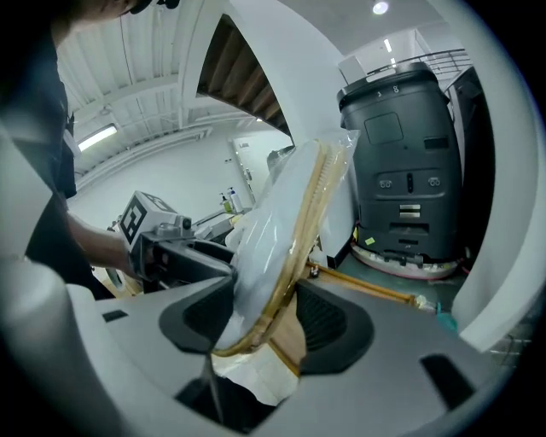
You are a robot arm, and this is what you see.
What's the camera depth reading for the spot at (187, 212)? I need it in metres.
2.65 m
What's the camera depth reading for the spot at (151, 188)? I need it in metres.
2.22 m
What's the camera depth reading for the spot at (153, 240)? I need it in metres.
0.13 m
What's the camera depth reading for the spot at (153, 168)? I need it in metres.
2.20 m
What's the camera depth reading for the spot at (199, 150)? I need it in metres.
2.66 m
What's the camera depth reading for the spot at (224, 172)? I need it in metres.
3.02 m
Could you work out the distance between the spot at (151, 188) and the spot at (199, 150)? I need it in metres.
1.39 m
